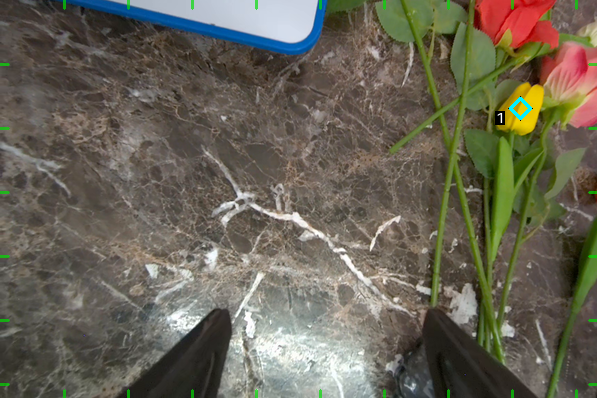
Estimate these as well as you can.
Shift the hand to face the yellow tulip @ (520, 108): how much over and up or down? right 18.5cm / up 5.2cm
